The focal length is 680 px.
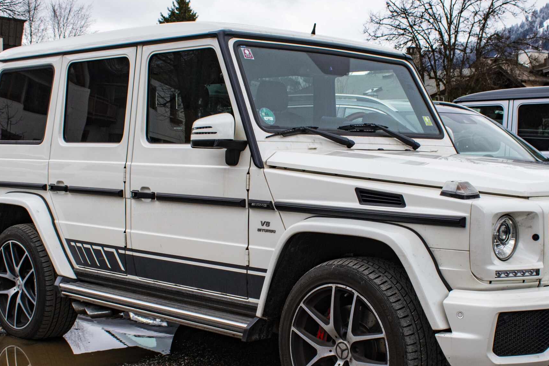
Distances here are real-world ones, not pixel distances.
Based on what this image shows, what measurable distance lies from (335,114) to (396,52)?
95cm

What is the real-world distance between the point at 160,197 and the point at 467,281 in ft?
6.53

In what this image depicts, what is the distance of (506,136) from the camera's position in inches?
267

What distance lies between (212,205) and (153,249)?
0.61 m

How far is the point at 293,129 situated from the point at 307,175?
452 millimetres

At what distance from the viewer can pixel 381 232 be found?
3.03 m

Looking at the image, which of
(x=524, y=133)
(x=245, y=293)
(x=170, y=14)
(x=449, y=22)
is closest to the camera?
(x=245, y=293)

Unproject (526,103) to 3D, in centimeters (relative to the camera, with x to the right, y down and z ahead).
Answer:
(302, -95, 808)

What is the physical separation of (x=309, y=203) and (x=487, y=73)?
113 ft

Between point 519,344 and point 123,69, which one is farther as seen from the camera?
point 123,69

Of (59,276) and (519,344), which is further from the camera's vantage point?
(59,276)

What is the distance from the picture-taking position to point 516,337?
2.79 metres

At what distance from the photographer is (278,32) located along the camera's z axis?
4120 millimetres

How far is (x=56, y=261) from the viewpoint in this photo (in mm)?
4810

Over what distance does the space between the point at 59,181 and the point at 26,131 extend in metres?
0.61

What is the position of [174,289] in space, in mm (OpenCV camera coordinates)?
(-601, 641, 4110)

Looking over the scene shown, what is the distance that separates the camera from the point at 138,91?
4.35m

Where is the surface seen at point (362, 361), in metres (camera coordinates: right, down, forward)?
(0.41, 0.84, 3.15)

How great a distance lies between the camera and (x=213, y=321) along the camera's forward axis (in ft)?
12.2

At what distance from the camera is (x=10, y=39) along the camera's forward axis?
28427mm

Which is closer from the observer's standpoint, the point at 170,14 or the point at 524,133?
the point at 524,133

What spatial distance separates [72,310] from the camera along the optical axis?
496 centimetres

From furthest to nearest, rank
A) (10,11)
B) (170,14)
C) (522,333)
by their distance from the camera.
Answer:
(170,14) → (10,11) → (522,333)
